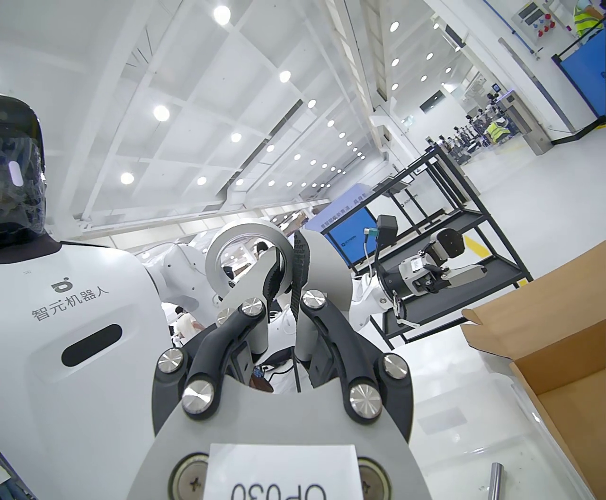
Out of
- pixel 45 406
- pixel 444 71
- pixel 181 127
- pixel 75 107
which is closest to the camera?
pixel 45 406

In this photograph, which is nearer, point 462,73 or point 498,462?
point 498,462

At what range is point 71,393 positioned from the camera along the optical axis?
0.251 metres

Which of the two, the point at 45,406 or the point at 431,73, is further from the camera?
the point at 431,73

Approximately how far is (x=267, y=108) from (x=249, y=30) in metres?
1.380

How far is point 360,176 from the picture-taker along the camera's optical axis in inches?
235.94

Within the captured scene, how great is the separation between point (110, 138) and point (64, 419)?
402.6 cm

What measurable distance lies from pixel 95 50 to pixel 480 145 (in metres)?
5.988

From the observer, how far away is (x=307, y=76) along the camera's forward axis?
417.8 cm

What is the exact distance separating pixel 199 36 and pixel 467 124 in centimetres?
503.3

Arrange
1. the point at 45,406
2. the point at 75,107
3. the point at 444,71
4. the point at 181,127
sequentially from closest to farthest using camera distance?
the point at 45,406
the point at 75,107
the point at 181,127
the point at 444,71

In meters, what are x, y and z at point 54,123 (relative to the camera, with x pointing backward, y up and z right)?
(-2.492, 1.463, -2.643)

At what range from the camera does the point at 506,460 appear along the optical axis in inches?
9.76

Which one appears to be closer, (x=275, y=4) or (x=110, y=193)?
(x=275, y=4)

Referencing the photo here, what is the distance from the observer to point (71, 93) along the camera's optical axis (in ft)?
7.736

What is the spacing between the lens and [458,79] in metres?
4.212

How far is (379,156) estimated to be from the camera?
583.1cm

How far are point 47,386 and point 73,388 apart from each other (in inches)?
0.99

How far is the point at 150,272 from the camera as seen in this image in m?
0.476

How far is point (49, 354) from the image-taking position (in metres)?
0.246

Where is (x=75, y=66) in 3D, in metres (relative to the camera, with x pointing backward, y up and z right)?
(-2.185, 1.903, -2.155)

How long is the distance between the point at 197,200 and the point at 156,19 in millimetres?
3372

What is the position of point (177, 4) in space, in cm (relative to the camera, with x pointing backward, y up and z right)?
(-232.2, 272.5, -117.1)
